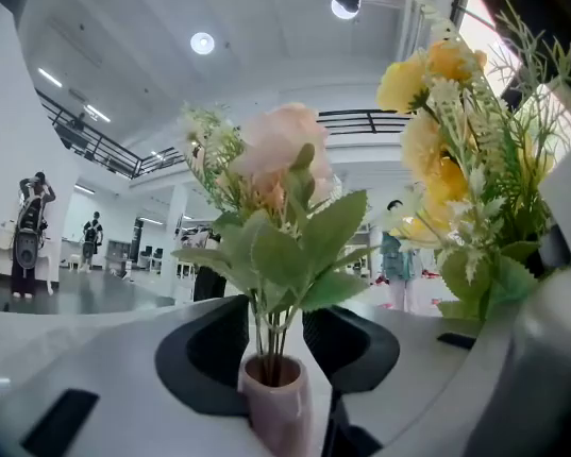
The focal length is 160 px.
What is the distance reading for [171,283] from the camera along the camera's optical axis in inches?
92.56

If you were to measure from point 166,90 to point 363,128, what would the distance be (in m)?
4.786

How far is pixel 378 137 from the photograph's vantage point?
2197mm

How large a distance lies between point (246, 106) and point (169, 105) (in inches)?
84.02

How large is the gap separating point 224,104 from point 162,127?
1957 millimetres

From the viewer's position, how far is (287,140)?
8.9 centimetres

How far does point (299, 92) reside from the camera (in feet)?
10.017

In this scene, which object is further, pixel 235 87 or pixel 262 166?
pixel 235 87

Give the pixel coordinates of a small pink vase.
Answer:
(279, 419)

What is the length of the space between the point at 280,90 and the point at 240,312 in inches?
174.00

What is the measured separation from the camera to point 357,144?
2232 millimetres

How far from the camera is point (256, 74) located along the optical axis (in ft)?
9.080

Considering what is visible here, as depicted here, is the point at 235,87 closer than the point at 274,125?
No

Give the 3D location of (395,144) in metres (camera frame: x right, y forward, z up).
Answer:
(1.766, 2.106, 1.311)

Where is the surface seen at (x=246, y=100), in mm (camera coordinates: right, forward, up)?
(-910, 3125, 3095)

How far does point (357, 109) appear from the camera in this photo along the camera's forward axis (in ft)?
8.243

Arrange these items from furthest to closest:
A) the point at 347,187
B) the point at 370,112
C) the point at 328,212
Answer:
the point at 347,187 → the point at 370,112 → the point at 328,212

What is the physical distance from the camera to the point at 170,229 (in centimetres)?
255.4
